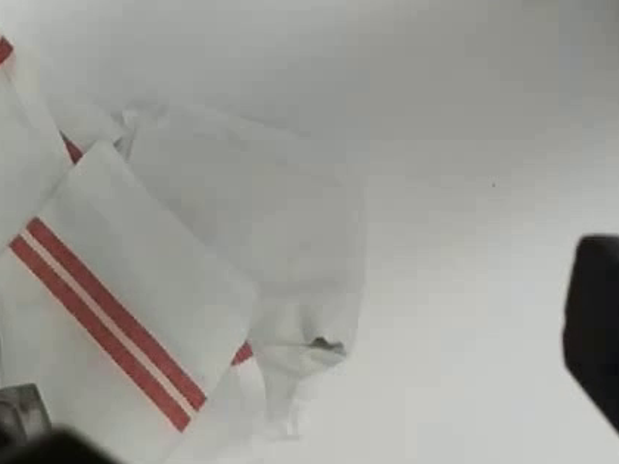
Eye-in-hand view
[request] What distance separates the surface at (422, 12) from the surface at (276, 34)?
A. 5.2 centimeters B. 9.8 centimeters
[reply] B.
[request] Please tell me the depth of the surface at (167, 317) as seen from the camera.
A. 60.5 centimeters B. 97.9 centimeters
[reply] A.
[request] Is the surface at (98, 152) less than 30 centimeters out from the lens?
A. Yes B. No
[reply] B.
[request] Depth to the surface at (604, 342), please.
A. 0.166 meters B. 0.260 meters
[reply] A.
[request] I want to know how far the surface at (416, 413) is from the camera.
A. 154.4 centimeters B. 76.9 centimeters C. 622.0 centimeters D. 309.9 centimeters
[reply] B.
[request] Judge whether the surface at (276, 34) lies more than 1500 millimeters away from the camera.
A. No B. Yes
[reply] A.
